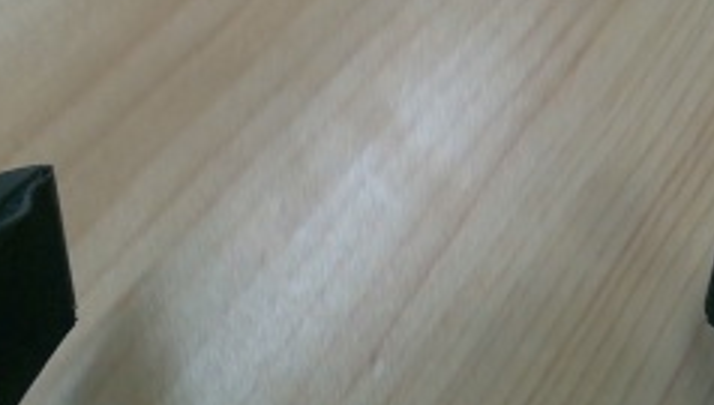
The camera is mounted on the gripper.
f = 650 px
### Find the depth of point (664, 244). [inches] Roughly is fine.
Roughly 5 inches.

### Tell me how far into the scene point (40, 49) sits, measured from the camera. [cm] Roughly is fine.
Point (40, 49) sits about 13 centimeters away.

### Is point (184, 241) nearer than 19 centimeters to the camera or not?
Yes.

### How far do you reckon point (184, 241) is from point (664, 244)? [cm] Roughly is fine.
I get 9 centimeters.

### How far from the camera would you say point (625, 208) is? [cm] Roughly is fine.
Somewhere near 12 centimeters.

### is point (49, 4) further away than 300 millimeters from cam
No.

